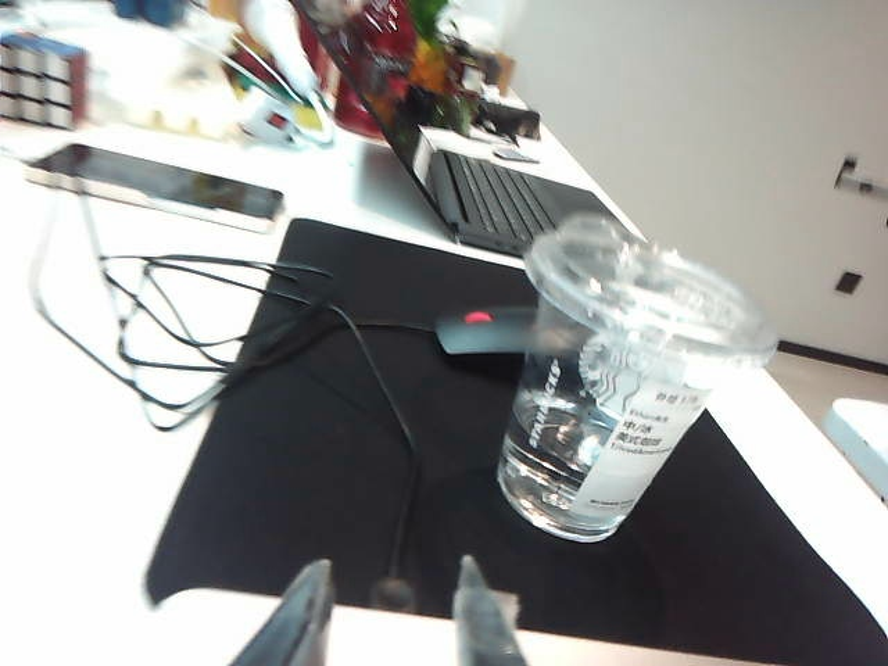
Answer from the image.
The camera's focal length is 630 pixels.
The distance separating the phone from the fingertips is 17.2 in.
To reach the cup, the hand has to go right.
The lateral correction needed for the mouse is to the right.
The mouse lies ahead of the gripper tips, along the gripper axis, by 10.1 in.
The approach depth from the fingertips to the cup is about 4.6 in.
